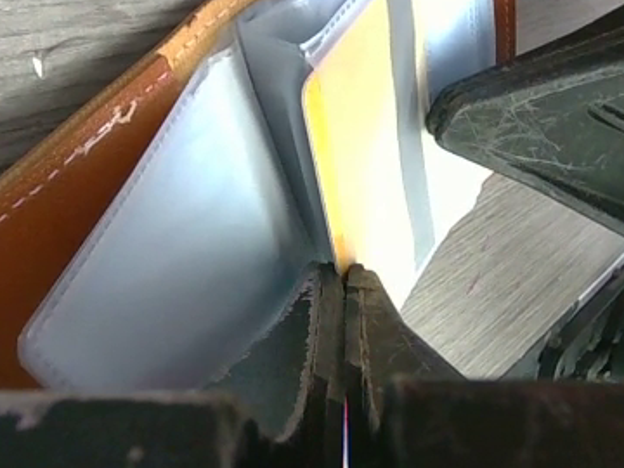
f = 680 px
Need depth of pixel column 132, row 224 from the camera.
around 116mm

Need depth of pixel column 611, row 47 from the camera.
around 149mm

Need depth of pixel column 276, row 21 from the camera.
around 119mm

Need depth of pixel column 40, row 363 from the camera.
around 112mm

